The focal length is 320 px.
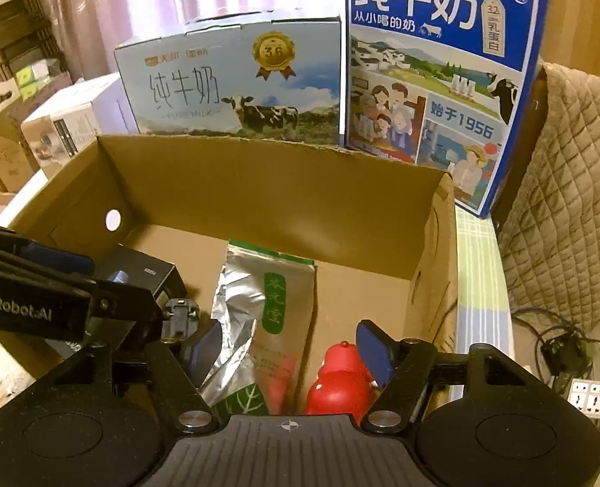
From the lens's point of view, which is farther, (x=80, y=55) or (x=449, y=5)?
(x=80, y=55)

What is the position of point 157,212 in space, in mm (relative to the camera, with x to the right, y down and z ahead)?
(-161, -36, 339)

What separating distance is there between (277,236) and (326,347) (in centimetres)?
11.3

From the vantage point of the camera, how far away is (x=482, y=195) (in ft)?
1.070

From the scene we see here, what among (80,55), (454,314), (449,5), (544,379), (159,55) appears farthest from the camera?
(80,55)

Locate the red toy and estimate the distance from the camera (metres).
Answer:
[340,377], 0.203 metres

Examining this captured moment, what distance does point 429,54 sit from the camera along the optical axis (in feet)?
0.899

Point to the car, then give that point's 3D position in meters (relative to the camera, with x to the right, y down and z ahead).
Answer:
(180, 321), at (-0.097, 0.064, 0.245)

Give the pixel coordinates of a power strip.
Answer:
(588, 395)

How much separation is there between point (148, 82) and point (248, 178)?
21.5 cm

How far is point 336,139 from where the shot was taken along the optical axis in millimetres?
380

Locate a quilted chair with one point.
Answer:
(566, 192)

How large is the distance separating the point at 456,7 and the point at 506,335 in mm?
313

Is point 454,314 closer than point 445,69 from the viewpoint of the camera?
Yes

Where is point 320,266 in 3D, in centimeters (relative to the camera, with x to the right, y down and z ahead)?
(2.0, 2.2, 30.9)

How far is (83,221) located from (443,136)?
39.9cm

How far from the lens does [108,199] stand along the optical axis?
311mm

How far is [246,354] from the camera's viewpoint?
207mm

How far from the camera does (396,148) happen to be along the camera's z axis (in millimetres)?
384

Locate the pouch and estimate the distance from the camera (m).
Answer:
(273, 308), 0.236 m

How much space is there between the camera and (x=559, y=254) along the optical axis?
435 mm

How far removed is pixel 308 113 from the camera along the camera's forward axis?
35.6 centimetres
